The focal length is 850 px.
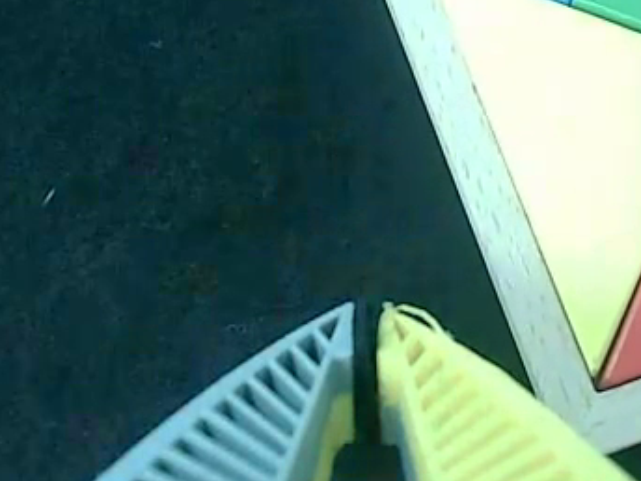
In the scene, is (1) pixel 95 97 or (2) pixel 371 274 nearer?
(2) pixel 371 274

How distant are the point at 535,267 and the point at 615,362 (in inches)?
0.92

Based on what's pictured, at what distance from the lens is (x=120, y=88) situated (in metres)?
0.19

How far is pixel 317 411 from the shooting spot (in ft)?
0.37

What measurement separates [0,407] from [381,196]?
8.5cm

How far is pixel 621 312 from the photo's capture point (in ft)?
0.52

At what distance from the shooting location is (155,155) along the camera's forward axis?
7.34 inches

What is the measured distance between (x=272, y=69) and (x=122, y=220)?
0.05 metres

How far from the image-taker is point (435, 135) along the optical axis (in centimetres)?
17.7

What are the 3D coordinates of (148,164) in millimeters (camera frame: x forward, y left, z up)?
(186, 37, 16)

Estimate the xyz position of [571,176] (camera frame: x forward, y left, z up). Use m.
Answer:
(0.169, -0.051, 0.013)

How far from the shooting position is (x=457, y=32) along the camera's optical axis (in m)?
0.18

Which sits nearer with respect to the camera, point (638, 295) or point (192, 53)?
point (638, 295)

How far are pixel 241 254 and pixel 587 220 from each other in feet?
0.23

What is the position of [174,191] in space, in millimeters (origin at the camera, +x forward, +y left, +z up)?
(183, 31, 11)

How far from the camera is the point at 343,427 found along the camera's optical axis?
0.412 ft

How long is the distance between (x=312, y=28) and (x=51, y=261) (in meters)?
0.07

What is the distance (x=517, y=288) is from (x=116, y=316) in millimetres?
80

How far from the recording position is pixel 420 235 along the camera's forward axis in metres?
0.17

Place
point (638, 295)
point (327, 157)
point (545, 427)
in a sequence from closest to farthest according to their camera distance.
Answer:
1. point (545, 427)
2. point (638, 295)
3. point (327, 157)

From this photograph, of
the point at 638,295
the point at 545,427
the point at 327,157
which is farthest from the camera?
the point at 327,157

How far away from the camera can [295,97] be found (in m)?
0.18

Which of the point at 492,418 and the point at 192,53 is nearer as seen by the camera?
the point at 492,418
